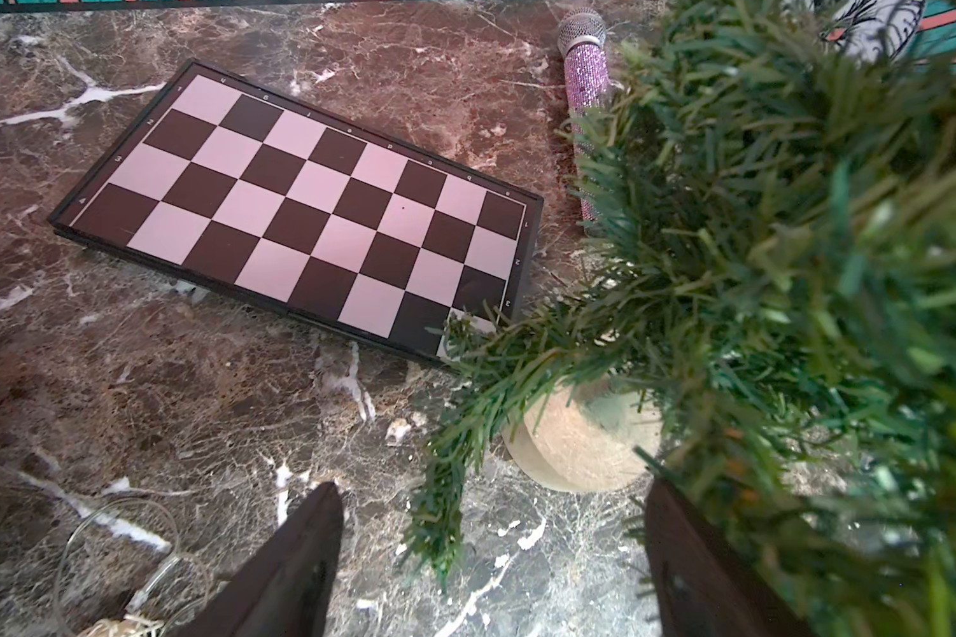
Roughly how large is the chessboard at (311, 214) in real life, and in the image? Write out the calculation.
Real size ≈ 27.6 cm
Edge pixels: (116, 143), (519, 290)
Apparent size = sqrt((519 - 116)^2 + (290 - 143)^2) = 429 px
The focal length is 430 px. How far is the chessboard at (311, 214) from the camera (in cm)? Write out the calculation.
Distance from the camera = focal length * real size / apparent size = 430 * 27.6 / 429 = 27.7 cm
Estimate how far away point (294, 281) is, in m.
0.264
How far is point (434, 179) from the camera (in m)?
0.322
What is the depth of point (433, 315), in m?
0.278
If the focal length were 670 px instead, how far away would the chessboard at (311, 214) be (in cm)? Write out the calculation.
Distance from the camera = focal length * real size / apparent size = 670 * 27.6 / 429 = 43.1 cm
